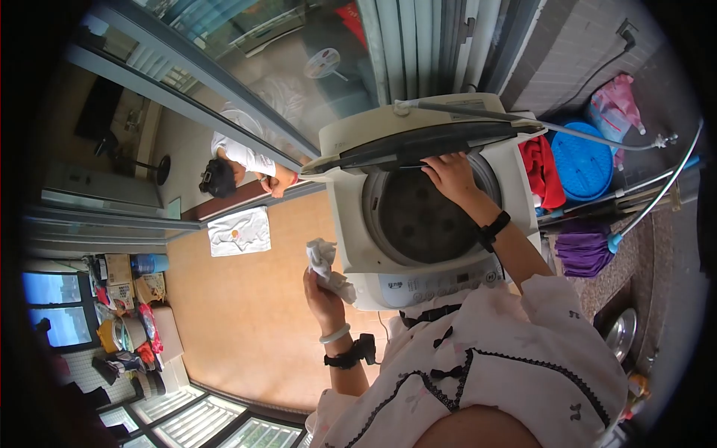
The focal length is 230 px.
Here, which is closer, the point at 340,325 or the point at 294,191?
the point at 340,325

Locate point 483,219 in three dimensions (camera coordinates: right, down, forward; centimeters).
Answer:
(22.1, -0.2, 39.8)

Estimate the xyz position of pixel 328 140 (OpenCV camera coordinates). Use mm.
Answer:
(-103, -210, 573)

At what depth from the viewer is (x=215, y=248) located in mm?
1530

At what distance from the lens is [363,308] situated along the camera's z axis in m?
0.551

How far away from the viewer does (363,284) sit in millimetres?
544

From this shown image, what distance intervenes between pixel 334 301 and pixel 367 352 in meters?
0.129

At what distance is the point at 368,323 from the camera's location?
1352 millimetres

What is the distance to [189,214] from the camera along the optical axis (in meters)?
1.588

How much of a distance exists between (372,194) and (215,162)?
0.780 m

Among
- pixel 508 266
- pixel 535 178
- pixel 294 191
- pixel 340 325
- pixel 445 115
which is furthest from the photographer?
pixel 294 191

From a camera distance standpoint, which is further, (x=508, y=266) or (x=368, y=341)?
(x=368, y=341)

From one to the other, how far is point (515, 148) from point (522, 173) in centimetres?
6.7

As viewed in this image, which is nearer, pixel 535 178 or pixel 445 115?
pixel 445 115

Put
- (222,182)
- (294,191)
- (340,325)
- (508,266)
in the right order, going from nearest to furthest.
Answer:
(508,266), (340,325), (222,182), (294,191)

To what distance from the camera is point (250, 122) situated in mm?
809

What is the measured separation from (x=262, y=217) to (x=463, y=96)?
4.602ft

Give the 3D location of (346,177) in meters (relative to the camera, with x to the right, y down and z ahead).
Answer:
(-0.052, -0.110, 0.582)

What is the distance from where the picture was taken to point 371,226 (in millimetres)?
634

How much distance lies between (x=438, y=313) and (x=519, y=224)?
0.322m

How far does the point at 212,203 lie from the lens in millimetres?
1552

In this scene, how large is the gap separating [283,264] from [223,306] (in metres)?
0.658

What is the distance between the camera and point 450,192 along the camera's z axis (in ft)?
1.376
